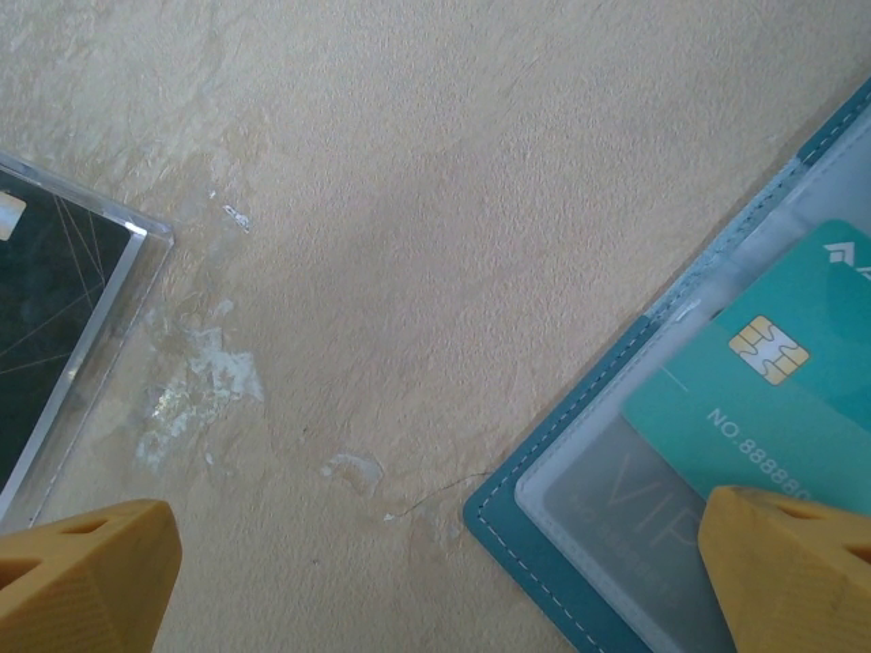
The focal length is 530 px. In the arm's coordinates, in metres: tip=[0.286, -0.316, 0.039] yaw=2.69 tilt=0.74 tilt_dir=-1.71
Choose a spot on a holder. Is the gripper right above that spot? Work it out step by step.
Holder: pixel (545, 531)
Where the gripper would land: (460, 506)
Offset right in the image: about 0.017 m
Offset up in the image: about -0.004 m
Image right, in the arm's axes = (cos(yaw), sin(yaw)) = (cos(2.69), sin(2.69)) = (-0.900, 0.436)
Image up, in the arm's axes = (-sin(yaw), cos(yaw)) = (-0.436, -0.900)
Move = offset right * image right + offset up * image up = 0.017 * (-0.900, 0.436) + (-0.004) * (-0.436, -0.900) = (-0.014, 0.011) m
Goal = tip + move = (0.286, -0.316) + (-0.014, 0.011) = (0.272, -0.305) m
Distance to move = sqrt((-0.014)^2 + 0.011^2) = 0.018 m
Lined up (within 0.02 m)? 0.018 < 0.02, so yes
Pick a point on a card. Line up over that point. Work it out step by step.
Card: pixel (776, 381)
Where the gripper would land: (460, 506)
Offset right in the image: about 0.059 m
Offset up in the image: about 0.024 m
Image right, in the arm's axes = (cos(yaw), sin(yaw)) = (cos(2.69), sin(2.69)) = (-0.900, 0.436)
Image up, in the arm's axes = (-sin(yaw), cos(yaw)) = (-0.436, -0.900)
Move = offset right * image right + offset up * image up = 0.059 * (-0.900, 0.436) + 0.024 * (-0.436, -0.900) = (-0.064, 0.004) m
Goal = tip + move = (0.286, -0.316) + (-0.064, 0.004) = (0.222, -0.312) m
Distance to move = sqrt((-0.064)^2 + 0.004^2) = 0.064 m
Lined up before the move (within 0.02 m)? 0.064 >= 0.02, so no
